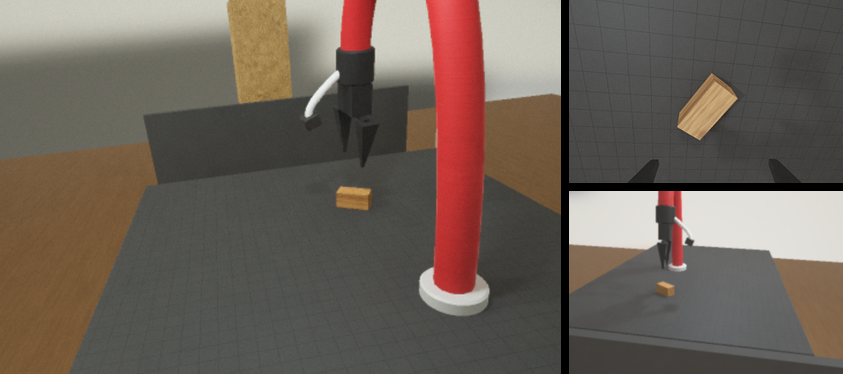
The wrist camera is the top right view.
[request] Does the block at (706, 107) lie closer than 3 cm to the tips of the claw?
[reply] No
